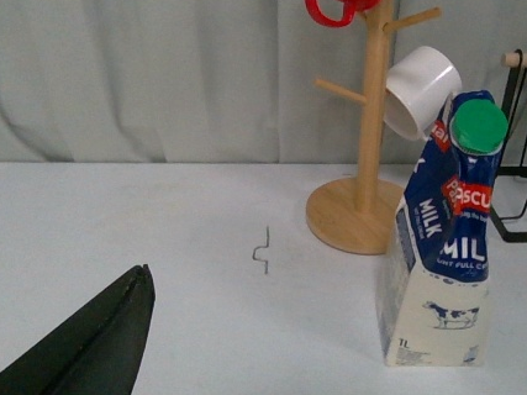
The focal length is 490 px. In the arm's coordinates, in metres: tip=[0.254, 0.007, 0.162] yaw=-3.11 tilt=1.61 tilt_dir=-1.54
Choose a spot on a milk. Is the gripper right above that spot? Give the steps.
Milk: pixel (448, 235)
Going straight down, the gripper lands: below the picture
Error right in the picture ≈ 0.084 m
Error up in the picture ≈ 0.163 m
Picture right, in the arm's axes = (cos(yaw), sin(yaw)) = (cos(-3.11), sin(-3.11)) = (-1.000, -0.032)
Picture up, in the arm's axes = (-sin(yaw), cos(yaw)) = (0.032, -1.000)
Move = error right × picture right + error up × picture up = 0.084 × (-1.000, -0.032) + 0.163 × (0.032, -1.000) = (-0.079, -0.166) m
New position = tip + move = (0.254, 0.007) + (-0.079, -0.166) = (0.175, -0.159) m
Length of the move = √((-0.079)² + (-0.166)²) = 0.184 m
Lined up (within 0.02 m)? 0.184 ≥ 0.02, so no
